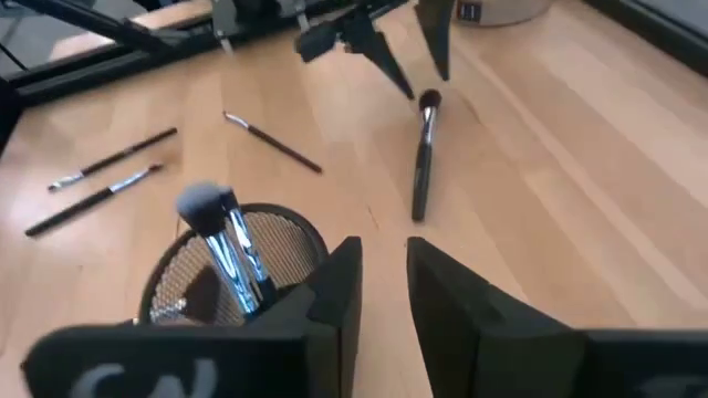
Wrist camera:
Relative to the gripper, how far over to the left or right is the silver ferrule seen at [222, 249]?
Answer: Probably 0.075m left.
Tell me the horizontal and vertical moves to align the end effector with the dark-handled makeup brush seen at [431, 98].
Answer: Adjust 0.064m right and 0.028m up.
Ignoring left-right and up-down, how far ahead of the fingers along the gripper's axis is the dark-handled makeup brush seen at [431, 98]?
Answer: That'd be 0.264m.
How far away along the pointing direction is the silver ferrule seen at [222, 249] from the gripper fingertips?
Answer: 0.059m from the fingertips.
